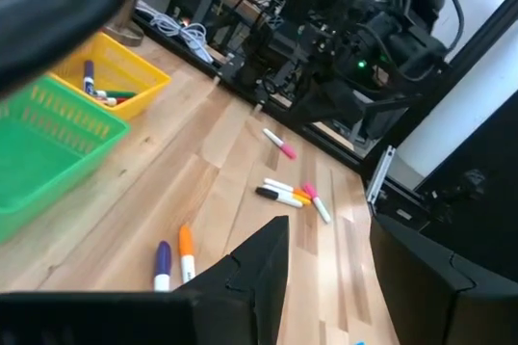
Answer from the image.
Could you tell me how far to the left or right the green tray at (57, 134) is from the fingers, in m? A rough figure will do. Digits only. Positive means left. 0.26
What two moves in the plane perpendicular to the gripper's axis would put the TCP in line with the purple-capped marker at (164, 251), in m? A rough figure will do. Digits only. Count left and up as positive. 0.14, -0.11
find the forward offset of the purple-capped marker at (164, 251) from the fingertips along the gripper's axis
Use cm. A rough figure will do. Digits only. 16
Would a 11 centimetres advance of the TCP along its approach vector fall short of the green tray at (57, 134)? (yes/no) yes
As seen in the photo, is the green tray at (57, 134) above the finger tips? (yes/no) yes
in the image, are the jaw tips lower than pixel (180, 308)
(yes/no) no
